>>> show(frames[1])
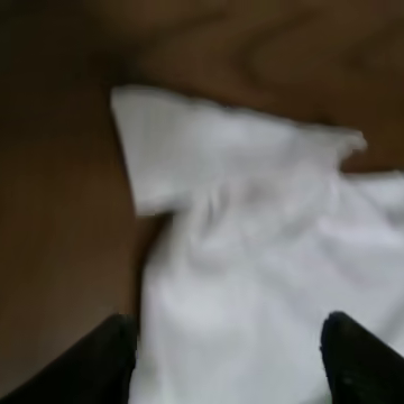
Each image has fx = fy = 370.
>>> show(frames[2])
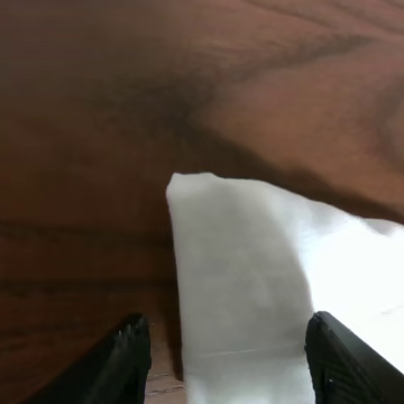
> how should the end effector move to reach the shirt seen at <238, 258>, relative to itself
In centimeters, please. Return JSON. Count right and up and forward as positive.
{"right_cm": 0.4, "up_cm": 0.2, "forward_cm": 3.0}
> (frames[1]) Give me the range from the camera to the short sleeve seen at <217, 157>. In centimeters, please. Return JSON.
{"value_cm": 24.3}
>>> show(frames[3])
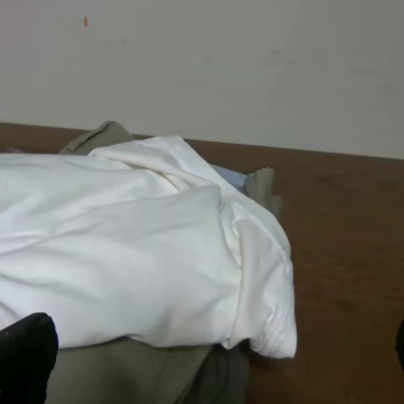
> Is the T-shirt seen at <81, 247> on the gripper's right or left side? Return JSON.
{"value": "left"}
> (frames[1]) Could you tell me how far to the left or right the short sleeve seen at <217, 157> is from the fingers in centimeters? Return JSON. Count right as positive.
{"right_cm": -0.8}
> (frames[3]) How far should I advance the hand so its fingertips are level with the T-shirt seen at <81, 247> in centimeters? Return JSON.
{"value_cm": 10.6}
